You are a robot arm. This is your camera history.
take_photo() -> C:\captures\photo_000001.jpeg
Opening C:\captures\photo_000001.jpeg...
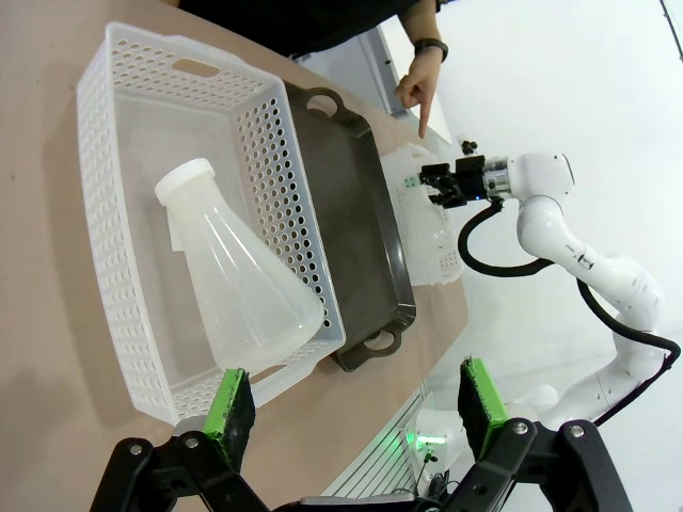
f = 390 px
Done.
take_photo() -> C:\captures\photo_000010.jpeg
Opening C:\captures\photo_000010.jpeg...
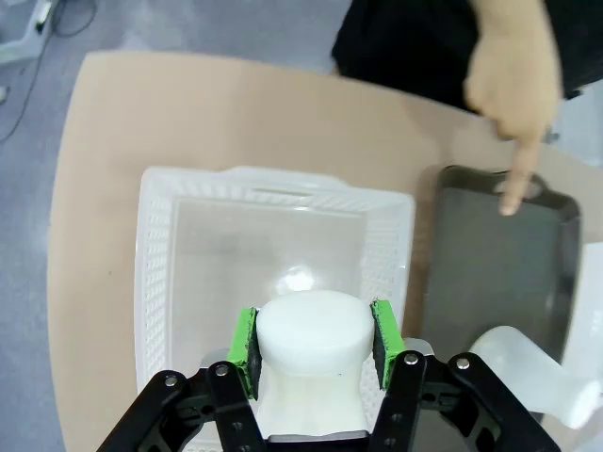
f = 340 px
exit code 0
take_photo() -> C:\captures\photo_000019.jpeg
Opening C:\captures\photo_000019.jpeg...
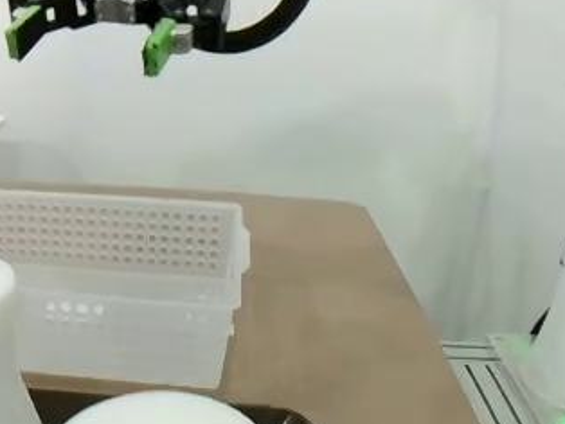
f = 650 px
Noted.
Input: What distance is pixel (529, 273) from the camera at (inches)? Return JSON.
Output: {"result_in": 66.1}
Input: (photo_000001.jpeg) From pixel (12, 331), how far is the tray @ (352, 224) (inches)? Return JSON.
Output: {"result_in": 19.5}
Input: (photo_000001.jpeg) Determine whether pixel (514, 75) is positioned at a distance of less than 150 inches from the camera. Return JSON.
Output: {"result": true}
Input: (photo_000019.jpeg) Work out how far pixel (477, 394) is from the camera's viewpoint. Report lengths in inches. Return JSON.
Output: {"result_in": 29.1}
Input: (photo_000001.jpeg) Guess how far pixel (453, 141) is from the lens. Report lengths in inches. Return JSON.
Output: {"result_in": 67.7}
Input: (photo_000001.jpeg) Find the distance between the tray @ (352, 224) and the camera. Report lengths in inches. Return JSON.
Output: {"result_in": 23.9}
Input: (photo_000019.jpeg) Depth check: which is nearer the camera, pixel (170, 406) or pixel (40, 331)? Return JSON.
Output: {"result": "pixel (170, 406)"}
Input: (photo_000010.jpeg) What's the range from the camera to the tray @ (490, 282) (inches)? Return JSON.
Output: {"result_in": 14.6}
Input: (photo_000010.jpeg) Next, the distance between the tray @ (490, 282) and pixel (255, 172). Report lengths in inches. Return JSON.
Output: {"result_in": 12.3}
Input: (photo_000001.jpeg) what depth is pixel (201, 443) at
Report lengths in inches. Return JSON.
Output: {"result_in": 3.7}
